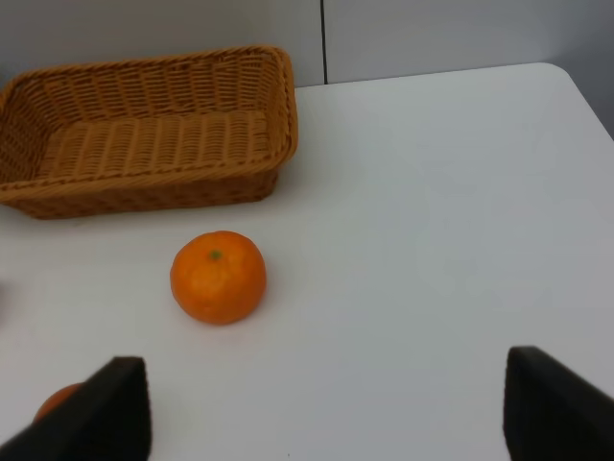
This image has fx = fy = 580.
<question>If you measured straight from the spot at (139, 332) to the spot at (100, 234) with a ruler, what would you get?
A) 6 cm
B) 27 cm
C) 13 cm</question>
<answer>C</answer>
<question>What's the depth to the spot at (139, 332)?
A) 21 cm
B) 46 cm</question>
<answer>B</answer>
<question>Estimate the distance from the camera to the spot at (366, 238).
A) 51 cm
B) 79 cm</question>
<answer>A</answer>
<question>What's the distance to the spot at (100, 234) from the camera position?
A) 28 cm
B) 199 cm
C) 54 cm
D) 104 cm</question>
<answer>C</answer>
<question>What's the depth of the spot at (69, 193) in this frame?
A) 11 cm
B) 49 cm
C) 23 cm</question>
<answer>B</answer>
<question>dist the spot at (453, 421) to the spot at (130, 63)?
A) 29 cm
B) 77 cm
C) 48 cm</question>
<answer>C</answer>
